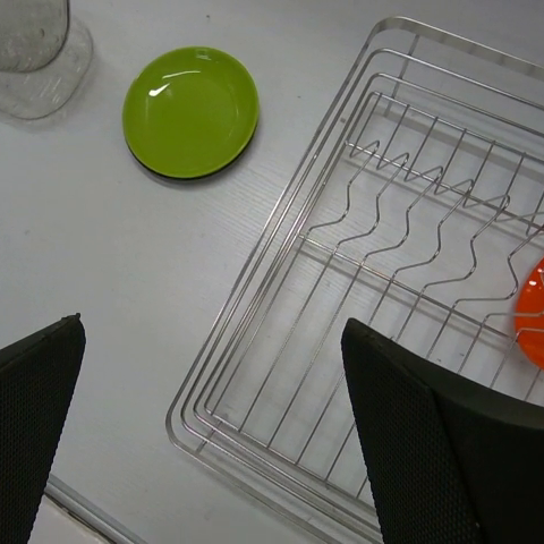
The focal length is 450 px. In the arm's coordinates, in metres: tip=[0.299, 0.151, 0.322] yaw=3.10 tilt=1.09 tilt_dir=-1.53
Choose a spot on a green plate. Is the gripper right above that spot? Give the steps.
Green plate: at (190, 104)
Spot straight below the gripper: (268, 354)
Error right in the picture ≈ -0.082 m
Error up in the picture ≈ 0.275 m
Picture right, in the arm's axes = (cos(yaw), sin(yaw)) = (cos(3.10), sin(3.10)) = (-0.999, 0.042)
Picture up, in the arm's axes = (-sin(yaw), cos(yaw)) = (-0.042, -0.999)
Move = error right × picture right + error up × picture up = -0.082 × (-0.999, 0.042) + 0.275 × (-0.042, -0.999) = (0.070, -0.278) m
Goal = tip + move = (0.299, 0.151) + (0.070, -0.278) = (0.369, -0.127) m
Distance to move = √(0.070² + (-0.278)²) = 0.287 m
Lined up (within 0.02 m)? 0.287 ≥ 0.02, so no
